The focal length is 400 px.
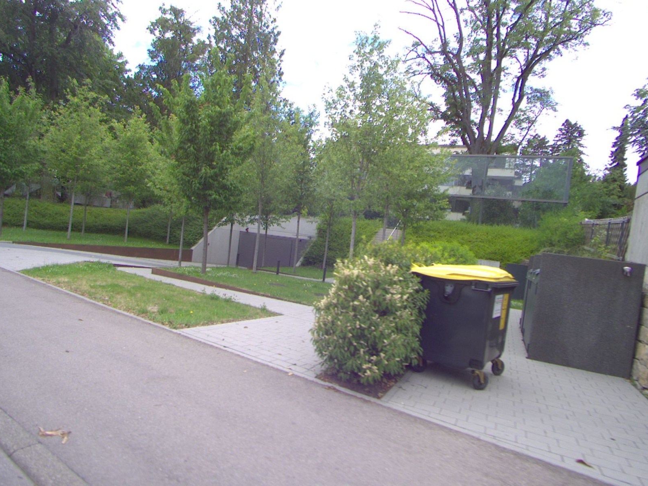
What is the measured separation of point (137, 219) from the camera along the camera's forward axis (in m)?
28.6

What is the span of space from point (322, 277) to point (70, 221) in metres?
19.0

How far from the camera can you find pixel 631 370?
5.79 metres

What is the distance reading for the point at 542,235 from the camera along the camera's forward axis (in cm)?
1653

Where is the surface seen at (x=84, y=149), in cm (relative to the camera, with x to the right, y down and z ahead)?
(-1103, -415, 1835)

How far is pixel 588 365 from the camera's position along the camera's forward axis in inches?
236

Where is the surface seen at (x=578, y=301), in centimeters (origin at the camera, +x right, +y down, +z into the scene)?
(386, 85, 612)

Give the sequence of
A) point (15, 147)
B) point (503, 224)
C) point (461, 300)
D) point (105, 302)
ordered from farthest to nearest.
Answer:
point (503, 224), point (15, 147), point (105, 302), point (461, 300)

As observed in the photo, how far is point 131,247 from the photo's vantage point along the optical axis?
2034cm

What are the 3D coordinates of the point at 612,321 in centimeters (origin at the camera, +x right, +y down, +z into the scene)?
(425, 112, 594)

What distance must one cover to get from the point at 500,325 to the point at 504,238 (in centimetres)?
1625

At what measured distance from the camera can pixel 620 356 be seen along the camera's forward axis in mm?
5864

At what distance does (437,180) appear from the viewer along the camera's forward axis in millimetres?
14648

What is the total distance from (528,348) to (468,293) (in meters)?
3.50

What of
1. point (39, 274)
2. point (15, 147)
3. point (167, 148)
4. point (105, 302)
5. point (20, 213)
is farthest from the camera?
point (20, 213)

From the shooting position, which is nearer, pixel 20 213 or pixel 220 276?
pixel 220 276

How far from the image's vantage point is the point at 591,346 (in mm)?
6034

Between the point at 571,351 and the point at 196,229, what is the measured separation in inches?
906

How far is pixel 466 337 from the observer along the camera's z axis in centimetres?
440

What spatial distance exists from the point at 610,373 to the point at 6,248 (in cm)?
1739

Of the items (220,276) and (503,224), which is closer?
(220,276)

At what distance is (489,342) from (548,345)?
2.59 meters

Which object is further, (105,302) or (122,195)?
(122,195)
